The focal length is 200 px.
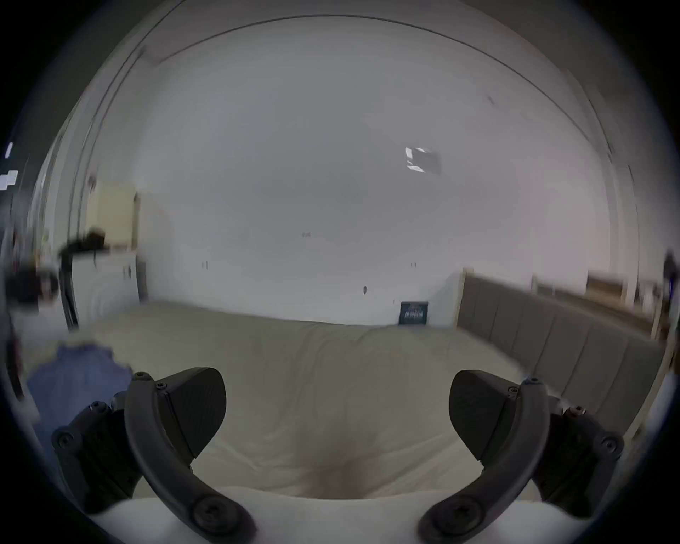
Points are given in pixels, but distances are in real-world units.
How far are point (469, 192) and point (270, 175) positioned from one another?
4.206ft

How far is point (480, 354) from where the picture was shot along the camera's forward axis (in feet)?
2.21

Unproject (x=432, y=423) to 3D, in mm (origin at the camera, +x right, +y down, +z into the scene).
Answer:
(234, 382, 380)

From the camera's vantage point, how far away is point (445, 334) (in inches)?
36.54

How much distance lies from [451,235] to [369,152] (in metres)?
0.73

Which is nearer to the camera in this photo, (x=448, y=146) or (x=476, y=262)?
(x=448, y=146)

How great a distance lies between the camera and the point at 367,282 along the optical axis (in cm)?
114.4

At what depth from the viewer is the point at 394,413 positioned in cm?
42.8

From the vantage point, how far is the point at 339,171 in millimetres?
1033

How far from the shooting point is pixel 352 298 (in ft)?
3.75

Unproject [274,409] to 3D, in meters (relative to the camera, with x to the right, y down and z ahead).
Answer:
(-0.163, 0.339, 0.408)

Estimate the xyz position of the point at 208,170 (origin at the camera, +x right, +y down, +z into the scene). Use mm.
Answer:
(-759, -589, 906)

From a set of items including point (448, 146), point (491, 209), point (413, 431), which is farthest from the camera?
point (491, 209)

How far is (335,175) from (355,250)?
437 mm

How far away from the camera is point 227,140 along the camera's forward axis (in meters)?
0.89

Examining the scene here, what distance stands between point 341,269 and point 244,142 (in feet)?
3.06

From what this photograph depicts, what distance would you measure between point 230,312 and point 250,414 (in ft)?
2.62

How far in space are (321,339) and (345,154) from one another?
98.8 cm

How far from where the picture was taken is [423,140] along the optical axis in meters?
1.04

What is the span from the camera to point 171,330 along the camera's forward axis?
2.189 feet

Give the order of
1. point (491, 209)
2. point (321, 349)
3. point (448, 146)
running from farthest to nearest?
point (491, 209) → point (448, 146) → point (321, 349)

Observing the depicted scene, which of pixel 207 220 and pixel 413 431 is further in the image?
pixel 207 220
